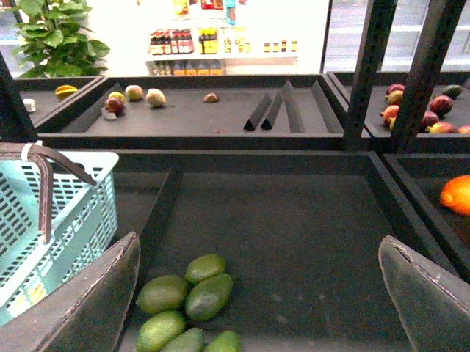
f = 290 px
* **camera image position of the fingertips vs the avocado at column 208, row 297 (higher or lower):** Higher.
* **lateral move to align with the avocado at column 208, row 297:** Left: 5.5 centimeters.
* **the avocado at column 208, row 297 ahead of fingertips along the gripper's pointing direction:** 25.5 centimeters.
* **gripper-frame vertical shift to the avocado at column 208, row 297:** Down: 35.5 centimeters.
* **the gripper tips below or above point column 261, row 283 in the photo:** Above.
